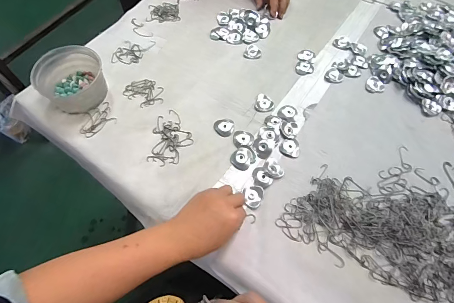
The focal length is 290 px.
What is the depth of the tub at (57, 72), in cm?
52.9
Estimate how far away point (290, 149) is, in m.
0.51
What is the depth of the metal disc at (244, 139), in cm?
51.6
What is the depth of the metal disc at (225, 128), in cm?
52.6
